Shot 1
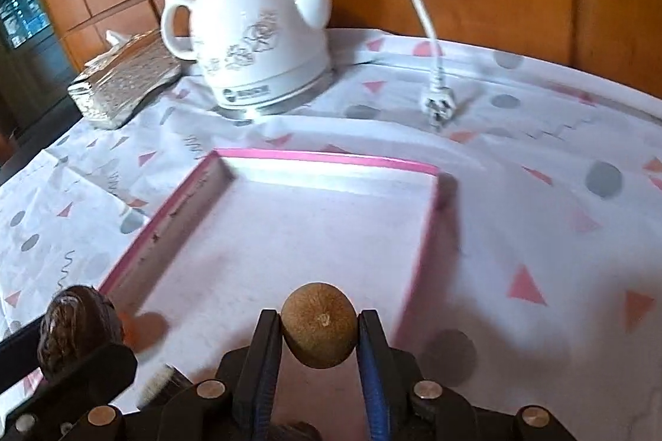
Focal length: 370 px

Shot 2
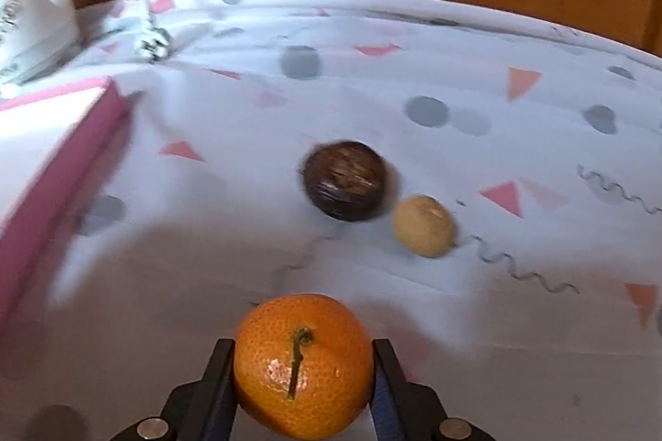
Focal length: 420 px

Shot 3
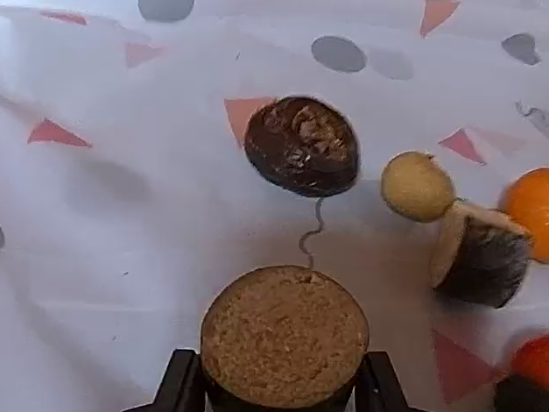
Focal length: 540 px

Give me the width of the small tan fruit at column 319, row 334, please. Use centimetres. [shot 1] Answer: Something like 2.4 cm.
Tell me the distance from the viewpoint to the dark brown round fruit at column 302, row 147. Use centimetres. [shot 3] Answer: About 19.1 cm.
